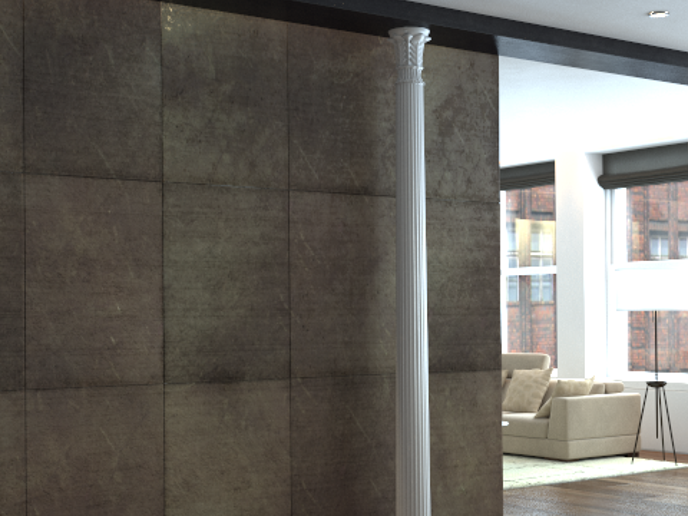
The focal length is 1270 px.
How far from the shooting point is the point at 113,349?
242 inches

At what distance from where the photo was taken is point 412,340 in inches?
271

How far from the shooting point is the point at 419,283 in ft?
22.7

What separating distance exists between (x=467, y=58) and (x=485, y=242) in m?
1.10

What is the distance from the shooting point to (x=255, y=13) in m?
6.60

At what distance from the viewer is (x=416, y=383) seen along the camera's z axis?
22.5 ft

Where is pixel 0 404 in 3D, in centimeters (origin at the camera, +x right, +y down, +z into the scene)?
(-157, 67, 580)

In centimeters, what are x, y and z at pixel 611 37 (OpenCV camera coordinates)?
(162, -133, 771)

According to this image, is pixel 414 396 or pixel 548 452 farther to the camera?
pixel 548 452

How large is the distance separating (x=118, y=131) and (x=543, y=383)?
6.91m

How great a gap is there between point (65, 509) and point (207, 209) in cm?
164

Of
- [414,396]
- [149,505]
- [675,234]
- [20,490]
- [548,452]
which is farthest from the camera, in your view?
[675,234]

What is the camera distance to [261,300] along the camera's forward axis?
6658 millimetres

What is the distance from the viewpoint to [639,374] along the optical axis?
42.1 ft

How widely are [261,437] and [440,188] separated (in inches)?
73.0

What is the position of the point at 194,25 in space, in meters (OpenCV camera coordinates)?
(-0.76, -1.18, 6.49)

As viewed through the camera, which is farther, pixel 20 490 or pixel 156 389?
pixel 156 389

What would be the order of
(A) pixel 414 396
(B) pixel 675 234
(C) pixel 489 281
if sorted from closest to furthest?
1. (A) pixel 414 396
2. (C) pixel 489 281
3. (B) pixel 675 234

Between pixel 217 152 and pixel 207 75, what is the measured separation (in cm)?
39

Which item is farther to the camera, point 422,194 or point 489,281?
point 489,281

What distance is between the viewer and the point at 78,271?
6.06 m

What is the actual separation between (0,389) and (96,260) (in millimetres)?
767

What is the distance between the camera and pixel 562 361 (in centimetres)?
1324
